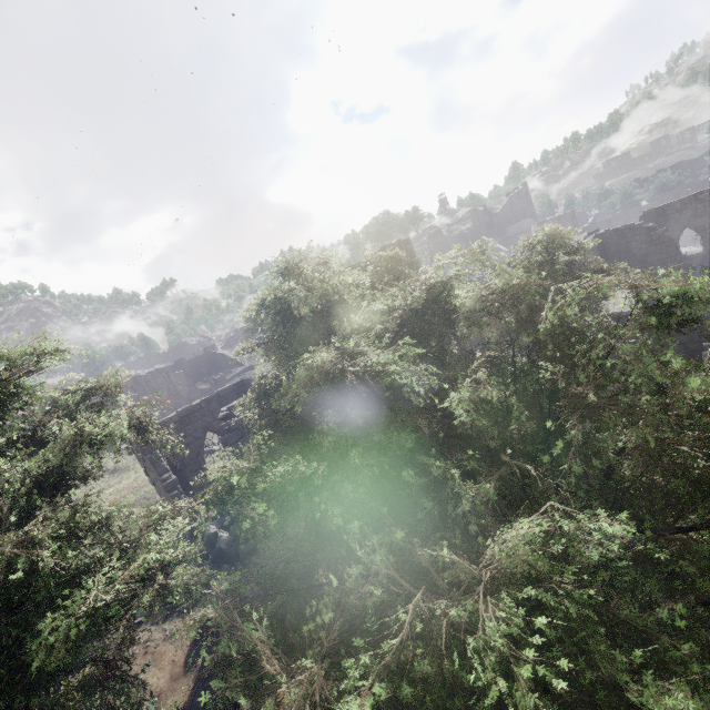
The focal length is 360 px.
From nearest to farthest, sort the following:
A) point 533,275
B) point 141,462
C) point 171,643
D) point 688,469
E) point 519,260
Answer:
point 688,469, point 533,275, point 171,643, point 141,462, point 519,260

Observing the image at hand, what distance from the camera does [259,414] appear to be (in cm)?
806

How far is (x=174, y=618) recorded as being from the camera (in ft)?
34.7

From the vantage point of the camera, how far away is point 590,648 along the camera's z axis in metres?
2.19

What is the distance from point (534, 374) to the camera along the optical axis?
4.36 m

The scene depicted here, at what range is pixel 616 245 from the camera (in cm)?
3159

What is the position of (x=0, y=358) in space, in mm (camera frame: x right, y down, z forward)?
(-5831, 64, 5840)

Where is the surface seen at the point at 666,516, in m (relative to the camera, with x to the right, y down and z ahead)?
(3.22, 1.67, 3.67)

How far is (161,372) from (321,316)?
52.9m

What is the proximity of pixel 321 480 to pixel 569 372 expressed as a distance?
3.36 meters

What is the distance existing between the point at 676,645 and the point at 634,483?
1.91m

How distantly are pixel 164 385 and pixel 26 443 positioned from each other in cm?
3888

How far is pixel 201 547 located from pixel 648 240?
38772 mm

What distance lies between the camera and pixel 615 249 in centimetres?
3173

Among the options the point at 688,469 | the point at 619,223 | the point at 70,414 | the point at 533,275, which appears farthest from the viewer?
the point at 619,223

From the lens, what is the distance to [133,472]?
25234 millimetres

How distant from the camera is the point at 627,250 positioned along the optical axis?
3120cm

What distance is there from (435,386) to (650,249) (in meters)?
36.7

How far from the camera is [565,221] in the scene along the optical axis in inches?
2450

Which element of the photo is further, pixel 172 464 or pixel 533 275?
pixel 172 464

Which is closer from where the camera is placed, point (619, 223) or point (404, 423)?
point (404, 423)

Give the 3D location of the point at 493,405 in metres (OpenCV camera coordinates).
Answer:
(1.78, 0.65, 4.56)

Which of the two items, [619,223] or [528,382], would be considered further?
[619,223]
